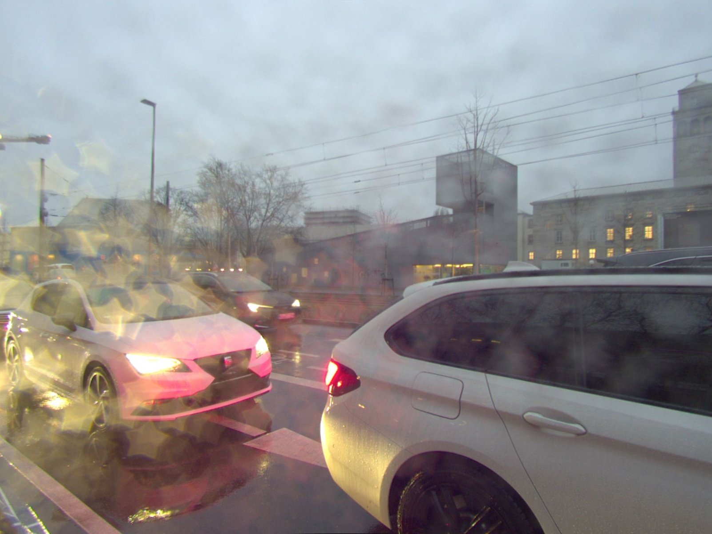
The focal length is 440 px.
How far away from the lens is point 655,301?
173 cm

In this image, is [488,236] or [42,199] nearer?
[42,199]

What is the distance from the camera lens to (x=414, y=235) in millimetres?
47217

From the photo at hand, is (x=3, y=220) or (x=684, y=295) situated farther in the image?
(x=3, y=220)

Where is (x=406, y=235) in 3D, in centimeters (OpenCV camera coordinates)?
(539, -328, 4783)

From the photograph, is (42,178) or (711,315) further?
(42,178)

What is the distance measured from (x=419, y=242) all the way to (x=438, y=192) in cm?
536

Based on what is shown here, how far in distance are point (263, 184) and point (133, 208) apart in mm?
21272

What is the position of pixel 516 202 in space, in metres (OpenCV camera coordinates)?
(17.72, -6.93, 49.23)

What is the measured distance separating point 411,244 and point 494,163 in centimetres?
3634

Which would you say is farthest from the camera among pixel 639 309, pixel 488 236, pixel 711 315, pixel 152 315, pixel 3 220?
pixel 488 236

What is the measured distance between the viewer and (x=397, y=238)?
48.7m

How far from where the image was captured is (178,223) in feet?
211

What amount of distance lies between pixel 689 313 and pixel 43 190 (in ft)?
134

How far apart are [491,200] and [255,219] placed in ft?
137

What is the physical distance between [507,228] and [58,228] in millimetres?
40409

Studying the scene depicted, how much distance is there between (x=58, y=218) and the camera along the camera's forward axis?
34232mm

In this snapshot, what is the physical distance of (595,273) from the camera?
1857 mm

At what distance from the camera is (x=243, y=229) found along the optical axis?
220 ft

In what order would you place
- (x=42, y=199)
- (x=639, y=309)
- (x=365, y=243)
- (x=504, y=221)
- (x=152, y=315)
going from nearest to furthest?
(x=639, y=309) → (x=152, y=315) → (x=42, y=199) → (x=504, y=221) → (x=365, y=243)

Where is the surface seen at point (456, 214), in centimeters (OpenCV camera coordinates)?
(1076, -544, 4775)

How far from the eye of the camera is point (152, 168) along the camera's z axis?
63.8 ft

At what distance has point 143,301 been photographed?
593 cm
